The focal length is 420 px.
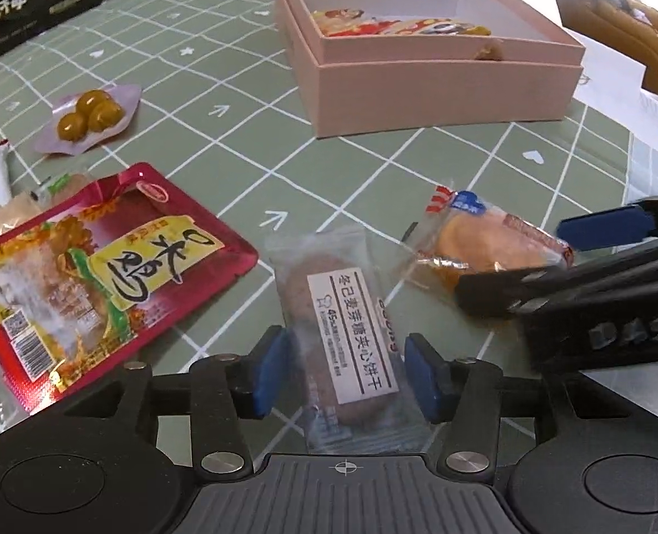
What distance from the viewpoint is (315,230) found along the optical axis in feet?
0.671

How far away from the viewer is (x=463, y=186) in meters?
0.228

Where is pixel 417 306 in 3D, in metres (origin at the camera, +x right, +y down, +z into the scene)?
(0.039, 0.018, 0.182)

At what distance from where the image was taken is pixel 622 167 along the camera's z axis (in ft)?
0.827

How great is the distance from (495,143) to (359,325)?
0.175 m

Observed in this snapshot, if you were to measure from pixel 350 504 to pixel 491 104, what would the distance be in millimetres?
267

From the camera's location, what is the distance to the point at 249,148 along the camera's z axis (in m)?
0.241

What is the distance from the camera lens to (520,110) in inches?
10.24

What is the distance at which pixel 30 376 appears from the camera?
0.415 feet

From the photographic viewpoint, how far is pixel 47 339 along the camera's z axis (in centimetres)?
13.5

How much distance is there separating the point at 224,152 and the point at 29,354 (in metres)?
0.160

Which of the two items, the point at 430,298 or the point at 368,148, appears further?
the point at 368,148

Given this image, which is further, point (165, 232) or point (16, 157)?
point (16, 157)

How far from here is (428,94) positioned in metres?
0.235

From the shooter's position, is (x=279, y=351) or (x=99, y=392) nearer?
(x=99, y=392)

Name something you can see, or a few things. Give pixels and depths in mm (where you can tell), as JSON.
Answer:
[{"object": "red chicken snack pouch", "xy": [93, 269], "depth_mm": 155}, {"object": "pink box", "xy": [431, 89], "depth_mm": 232}, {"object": "clear-wrapped brown biscuit", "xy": [345, 352]}, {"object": "wrapped orange round cake", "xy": [482, 241], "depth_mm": 175}]

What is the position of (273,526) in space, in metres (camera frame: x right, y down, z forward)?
(-0.008, 0.036, 0.049)

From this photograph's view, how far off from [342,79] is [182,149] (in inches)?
4.21
